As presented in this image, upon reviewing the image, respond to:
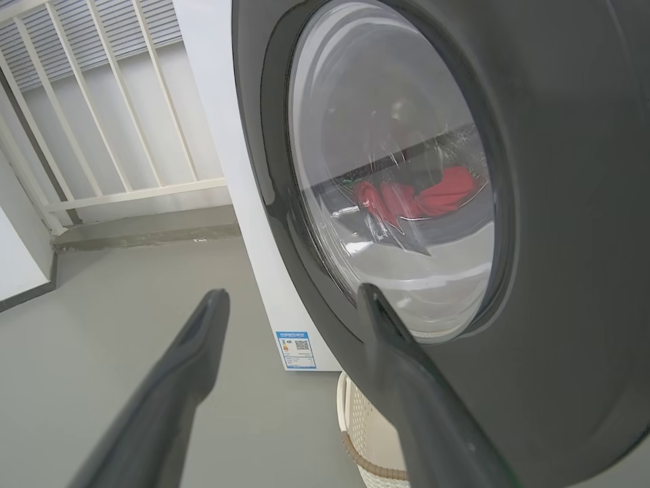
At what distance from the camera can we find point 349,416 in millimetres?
494

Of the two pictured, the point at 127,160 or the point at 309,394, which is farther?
the point at 127,160

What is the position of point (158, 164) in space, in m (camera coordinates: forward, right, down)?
(1.217, -0.639, -0.305)

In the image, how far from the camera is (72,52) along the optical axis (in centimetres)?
99.9

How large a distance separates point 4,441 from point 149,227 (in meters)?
0.859

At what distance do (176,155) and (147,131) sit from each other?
128 millimetres

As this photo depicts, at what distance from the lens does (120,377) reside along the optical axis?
29.34 inches

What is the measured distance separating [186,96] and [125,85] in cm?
22.3

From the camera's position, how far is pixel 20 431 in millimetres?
652

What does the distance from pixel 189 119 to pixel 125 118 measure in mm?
256

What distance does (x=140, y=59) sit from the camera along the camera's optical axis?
3.307 feet

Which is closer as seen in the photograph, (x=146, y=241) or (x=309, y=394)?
(x=309, y=394)

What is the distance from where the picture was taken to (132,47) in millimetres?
977

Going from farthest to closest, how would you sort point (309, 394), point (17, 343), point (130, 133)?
point (130, 133)
point (17, 343)
point (309, 394)

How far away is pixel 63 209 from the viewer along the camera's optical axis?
4.509 feet

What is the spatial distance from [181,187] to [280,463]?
1.034 metres

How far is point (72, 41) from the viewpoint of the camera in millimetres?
985

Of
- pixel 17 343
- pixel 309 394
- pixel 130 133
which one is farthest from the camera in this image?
pixel 130 133

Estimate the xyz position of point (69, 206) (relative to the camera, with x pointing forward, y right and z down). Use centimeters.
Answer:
(134.1, -111.3, -16.3)

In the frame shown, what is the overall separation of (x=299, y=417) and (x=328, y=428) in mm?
57

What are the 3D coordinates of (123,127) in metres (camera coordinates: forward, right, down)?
(1.150, -0.744, -0.432)

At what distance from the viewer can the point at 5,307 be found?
110.0cm

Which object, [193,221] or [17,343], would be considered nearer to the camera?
[17,343]
